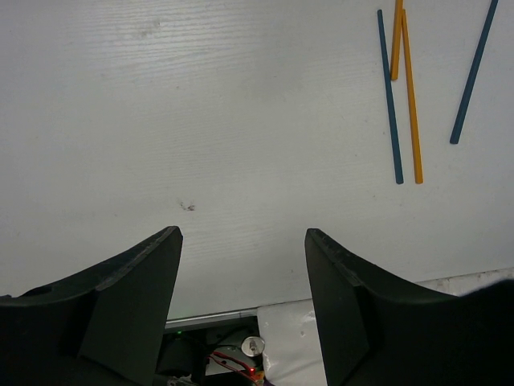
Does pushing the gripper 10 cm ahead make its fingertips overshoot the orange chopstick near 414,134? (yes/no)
No.

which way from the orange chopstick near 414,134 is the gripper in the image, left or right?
Left.

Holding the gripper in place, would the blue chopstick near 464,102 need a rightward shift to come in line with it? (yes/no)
No.

